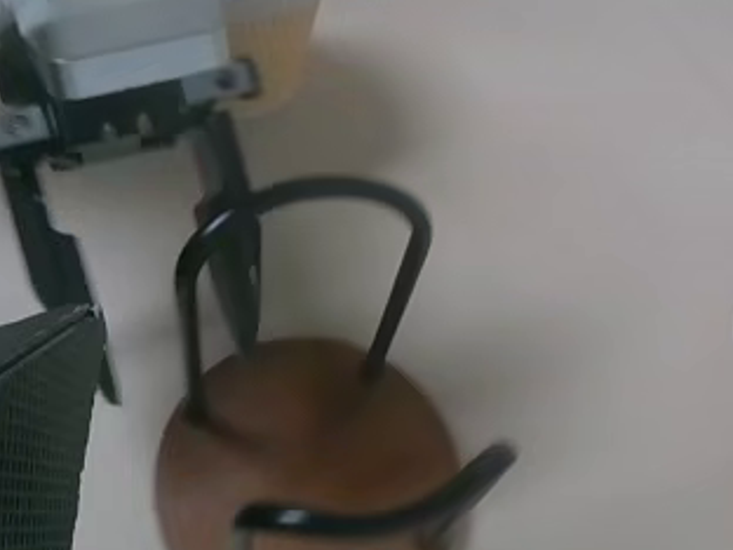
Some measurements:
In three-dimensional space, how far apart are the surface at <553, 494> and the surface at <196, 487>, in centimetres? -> I'd say 12.2 centimetres.
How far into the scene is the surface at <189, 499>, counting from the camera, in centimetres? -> 30.7 centimetres or so.
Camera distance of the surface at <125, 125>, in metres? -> I'd estimate 0.234 metres.
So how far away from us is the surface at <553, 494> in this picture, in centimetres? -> Looks like 32.6 centimetres.
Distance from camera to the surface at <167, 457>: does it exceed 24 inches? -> no
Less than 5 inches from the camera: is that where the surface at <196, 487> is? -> no
